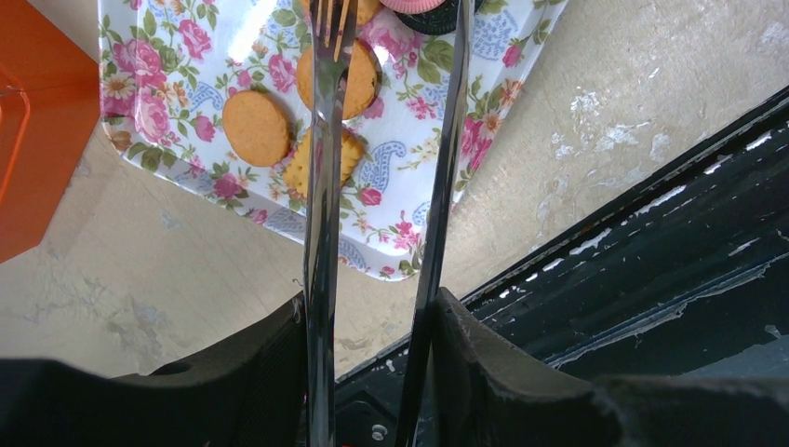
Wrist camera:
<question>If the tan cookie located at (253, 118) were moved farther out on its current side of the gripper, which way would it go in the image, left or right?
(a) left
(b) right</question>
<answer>(a) left</answer>
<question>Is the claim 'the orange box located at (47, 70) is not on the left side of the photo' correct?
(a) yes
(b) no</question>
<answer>(b) no</answer>
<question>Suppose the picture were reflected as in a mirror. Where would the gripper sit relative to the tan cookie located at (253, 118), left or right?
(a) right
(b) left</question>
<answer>(b) left</answer>
